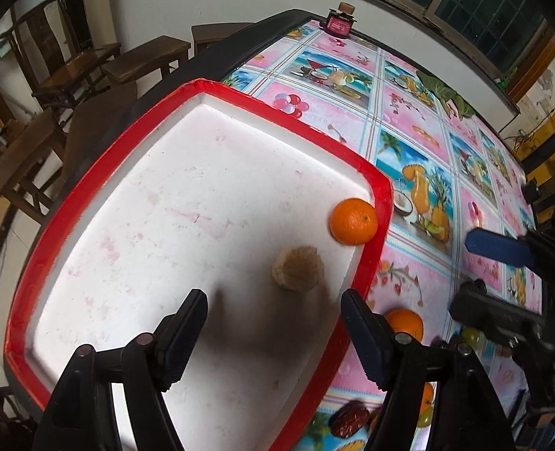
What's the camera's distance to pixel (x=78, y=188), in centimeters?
Close to 11.5 centimeters.
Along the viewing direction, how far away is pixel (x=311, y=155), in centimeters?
Pixel (x=311, y=155) sits about 20.0 centimeters away.
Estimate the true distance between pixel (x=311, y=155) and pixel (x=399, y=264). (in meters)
My estimate is 0.126 meters.
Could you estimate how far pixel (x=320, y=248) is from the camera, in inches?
Estimated at 6.7 inches.
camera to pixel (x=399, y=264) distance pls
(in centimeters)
It's roughly 18.4 centimeters from the lens.
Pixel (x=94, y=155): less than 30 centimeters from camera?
Yes
